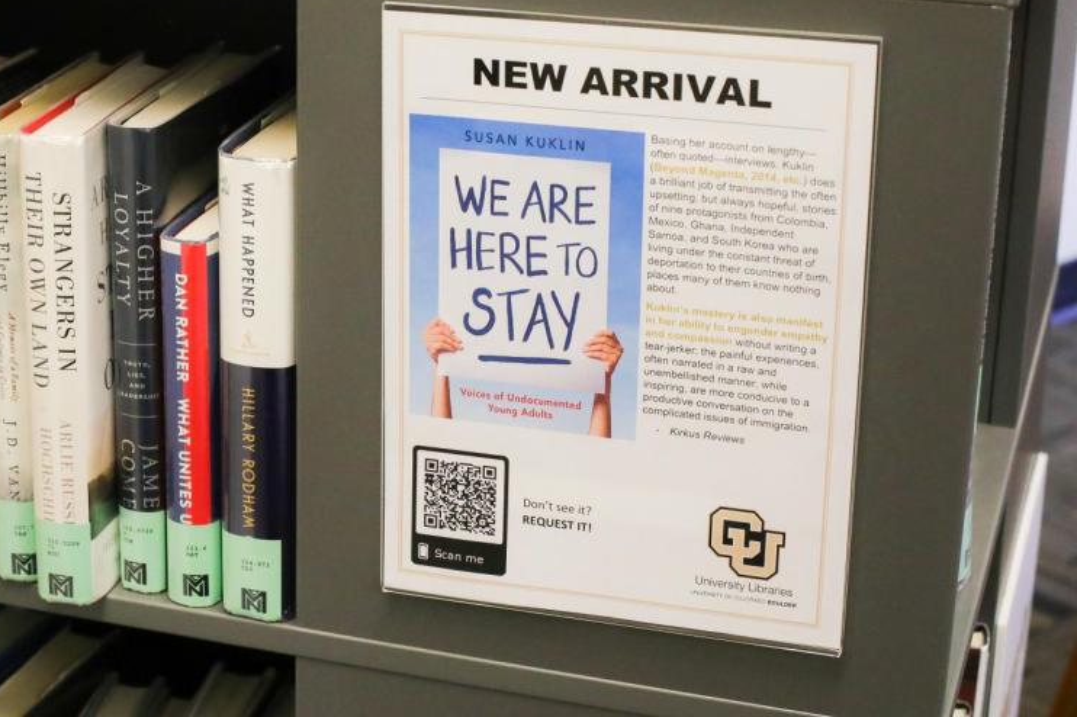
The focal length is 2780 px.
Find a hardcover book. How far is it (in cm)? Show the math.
Location: (137, 221)
Endpoints: (121, 581), (195, 58)
Apparent size = √((195 - 121)² + (581 - 58)²) = 528 px
Physical size ≈ 25.1 cm
Distance = focal length × physical size / apparent size = 2780 × 25.1 / 528 = 132.2 cm
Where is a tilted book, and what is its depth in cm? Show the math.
Location: (73, 334)
Endpoints: (73, 601), (87, 89)
Apparent size = √((87 - 73)² + (601 - 89)²) = 512 px
Physical size ≈ 24.3 cm
Distance = focal length × physical size / apparent size = 2780 × 24.3 / 512 = 131.9 cm
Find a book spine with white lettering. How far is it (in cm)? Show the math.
Location: (257, 378)
Endpoints: (257, 119), (260, 619)
Apparent size = √((260 - 257)² + (619 - 119)²) = 500 px
Physical size ≈ 23.2 cm
Distance = focal length × physical size / apparent size = 2780 × 23.2 / 500 = 129.0 cm
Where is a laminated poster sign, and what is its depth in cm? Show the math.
Location: (623, 318)
Endpoints: (597, 26), (659, 627)
Apparent size = √((659 - 597)² + (627 - 26)²) = 604 px
Physical size ≈ 26.6 cm
Distance = focal length × physical size / apparent size = 2780 × 26.6 / 604 = 122.4 cm
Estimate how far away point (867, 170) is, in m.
1.172
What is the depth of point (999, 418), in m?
1.508
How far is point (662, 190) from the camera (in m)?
1.202
